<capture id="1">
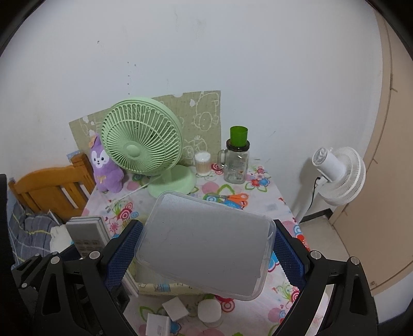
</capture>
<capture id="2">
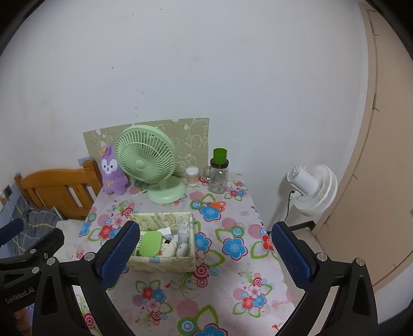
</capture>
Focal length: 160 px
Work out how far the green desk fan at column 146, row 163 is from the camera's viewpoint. 464 millimetres
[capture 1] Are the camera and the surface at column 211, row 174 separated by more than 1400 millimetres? no
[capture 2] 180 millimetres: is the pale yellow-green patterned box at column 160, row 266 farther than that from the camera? yes
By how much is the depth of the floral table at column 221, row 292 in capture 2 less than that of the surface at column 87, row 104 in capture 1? 67 millimetres
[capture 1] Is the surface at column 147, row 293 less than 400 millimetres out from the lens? yes
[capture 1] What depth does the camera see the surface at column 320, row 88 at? 473 millimetres
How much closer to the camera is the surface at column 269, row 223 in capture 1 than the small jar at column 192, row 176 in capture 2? 592 millimetres
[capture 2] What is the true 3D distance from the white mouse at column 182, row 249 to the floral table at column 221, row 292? 166 millimetres
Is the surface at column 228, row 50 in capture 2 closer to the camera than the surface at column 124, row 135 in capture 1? no
